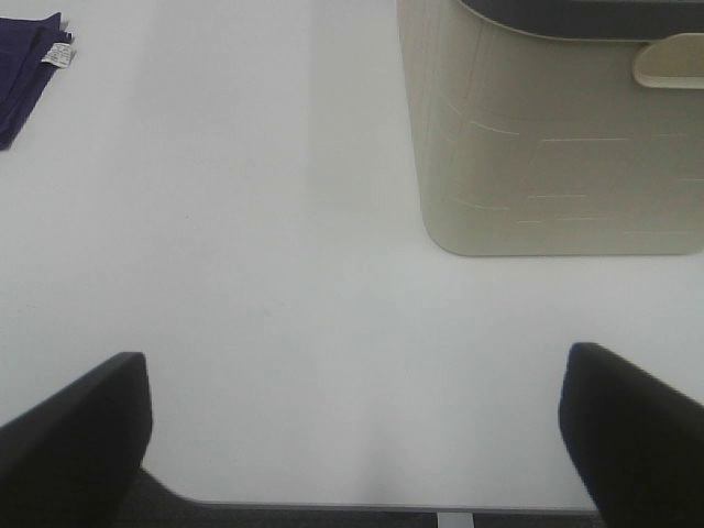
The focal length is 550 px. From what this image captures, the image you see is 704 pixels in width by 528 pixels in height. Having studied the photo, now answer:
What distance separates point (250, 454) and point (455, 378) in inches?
5.29

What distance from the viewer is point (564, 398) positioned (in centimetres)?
12.1

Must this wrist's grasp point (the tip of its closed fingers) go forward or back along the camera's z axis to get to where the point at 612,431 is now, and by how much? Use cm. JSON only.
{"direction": "back", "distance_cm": 1.9}

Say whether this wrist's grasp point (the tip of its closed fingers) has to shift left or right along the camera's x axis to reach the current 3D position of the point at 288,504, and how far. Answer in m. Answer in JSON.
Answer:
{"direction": "left", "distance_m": 0.036}

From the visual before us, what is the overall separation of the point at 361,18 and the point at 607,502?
0.54 m

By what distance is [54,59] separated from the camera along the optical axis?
503 millimetres

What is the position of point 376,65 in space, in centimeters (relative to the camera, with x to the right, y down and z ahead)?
(2.3, -17.1, 52.4)

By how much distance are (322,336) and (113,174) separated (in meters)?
0.22

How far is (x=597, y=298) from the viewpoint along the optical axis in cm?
38.9

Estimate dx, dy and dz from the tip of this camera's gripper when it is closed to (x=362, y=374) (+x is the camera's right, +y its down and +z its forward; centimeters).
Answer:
(0.6, 5.2, 23.2)

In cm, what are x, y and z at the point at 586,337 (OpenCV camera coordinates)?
(15.7, 6.2, 37.2)

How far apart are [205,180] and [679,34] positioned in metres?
0.33

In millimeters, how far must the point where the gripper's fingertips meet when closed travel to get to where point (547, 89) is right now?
188

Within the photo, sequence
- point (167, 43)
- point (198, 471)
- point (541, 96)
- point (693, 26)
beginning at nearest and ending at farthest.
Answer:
1. point (693, 26)
2. point (541, 96)
3. point (198, 471)
4. point (167, 43)

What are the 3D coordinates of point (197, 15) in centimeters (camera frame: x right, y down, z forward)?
(-15.5, -23.0, 55.6)

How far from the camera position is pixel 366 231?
41.5cm

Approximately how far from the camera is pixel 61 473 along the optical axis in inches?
3.40

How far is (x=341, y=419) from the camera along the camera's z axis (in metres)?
0.34

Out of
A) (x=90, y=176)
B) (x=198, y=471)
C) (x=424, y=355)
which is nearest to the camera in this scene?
(x=198, y=471)

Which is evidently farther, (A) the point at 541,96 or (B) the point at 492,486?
(B) the point at 492,486

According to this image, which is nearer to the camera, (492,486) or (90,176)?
(492,486)

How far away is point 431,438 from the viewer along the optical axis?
332mm

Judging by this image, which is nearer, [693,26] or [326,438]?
[693,26]

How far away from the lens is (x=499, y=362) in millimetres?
360

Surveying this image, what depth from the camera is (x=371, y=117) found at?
0.48m

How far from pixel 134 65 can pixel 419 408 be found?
15.70 inches

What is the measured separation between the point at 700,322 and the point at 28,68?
572 millimetres
